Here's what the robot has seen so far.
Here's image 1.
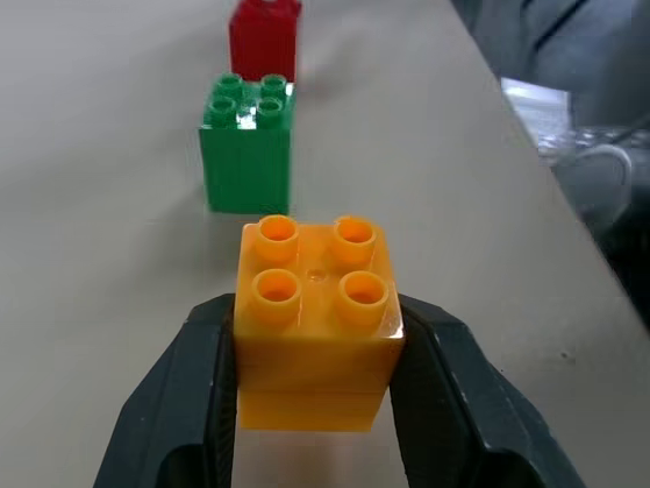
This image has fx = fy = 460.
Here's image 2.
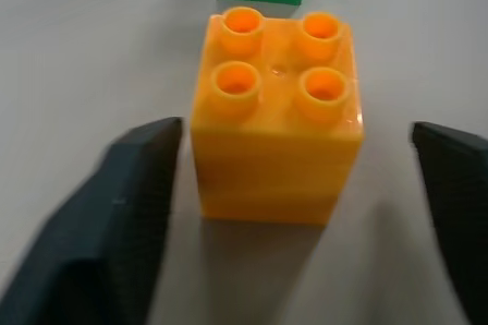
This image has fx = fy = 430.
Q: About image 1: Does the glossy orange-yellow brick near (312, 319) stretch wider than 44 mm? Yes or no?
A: No
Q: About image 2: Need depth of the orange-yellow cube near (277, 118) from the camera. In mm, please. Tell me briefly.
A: I'd say 79 mm.
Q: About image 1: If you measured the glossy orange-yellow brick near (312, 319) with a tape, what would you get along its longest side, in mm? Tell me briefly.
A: Probably 48 mm.
